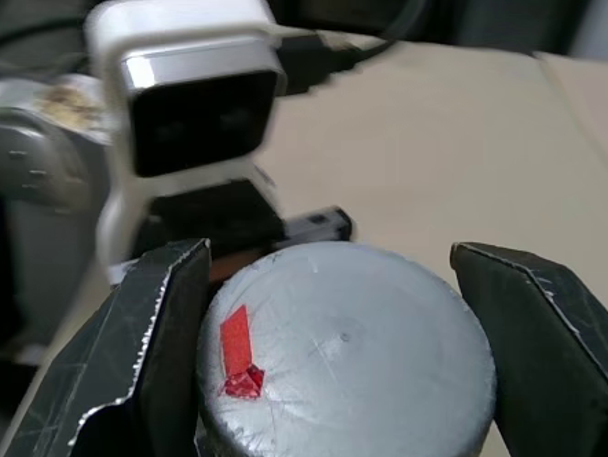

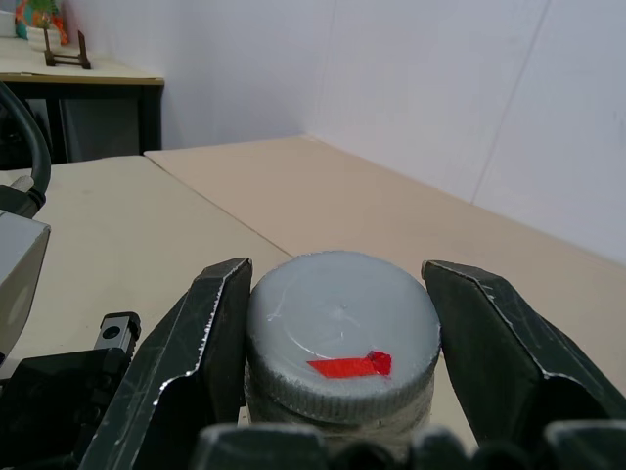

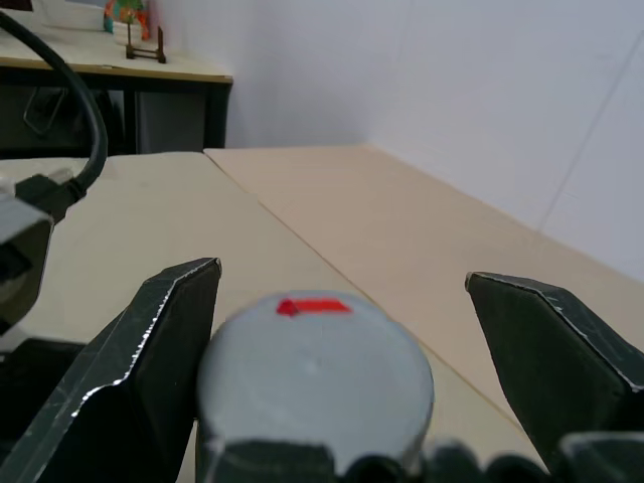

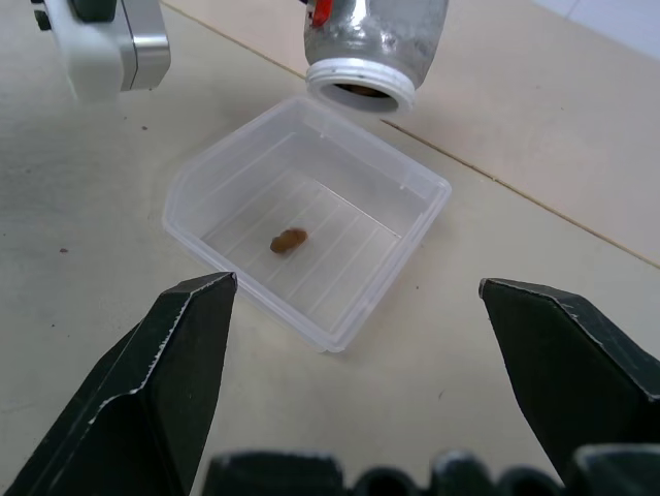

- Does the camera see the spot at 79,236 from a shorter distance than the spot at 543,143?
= yes
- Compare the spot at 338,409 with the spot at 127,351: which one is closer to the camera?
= spot at 127,351
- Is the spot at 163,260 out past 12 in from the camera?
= no
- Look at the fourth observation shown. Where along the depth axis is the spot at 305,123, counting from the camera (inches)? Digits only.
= 10.7
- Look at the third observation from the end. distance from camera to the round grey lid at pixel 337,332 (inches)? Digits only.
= 3.0
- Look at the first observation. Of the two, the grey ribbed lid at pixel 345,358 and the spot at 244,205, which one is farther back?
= spot at 244,205
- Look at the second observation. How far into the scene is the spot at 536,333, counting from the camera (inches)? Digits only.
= 2.4
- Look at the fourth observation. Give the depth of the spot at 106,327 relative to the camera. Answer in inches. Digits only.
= 6.7
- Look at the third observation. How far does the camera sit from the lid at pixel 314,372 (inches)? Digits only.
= 2.7
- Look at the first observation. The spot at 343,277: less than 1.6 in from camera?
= no
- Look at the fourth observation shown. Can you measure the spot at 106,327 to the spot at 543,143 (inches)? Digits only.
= 13.7
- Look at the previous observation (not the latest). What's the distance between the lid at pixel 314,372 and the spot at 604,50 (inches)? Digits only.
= 25.6
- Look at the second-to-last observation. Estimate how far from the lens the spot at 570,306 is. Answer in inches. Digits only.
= 2.8
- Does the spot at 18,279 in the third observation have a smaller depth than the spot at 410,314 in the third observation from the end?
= no
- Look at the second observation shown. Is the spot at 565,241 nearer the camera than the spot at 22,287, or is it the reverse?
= spot at 22,287
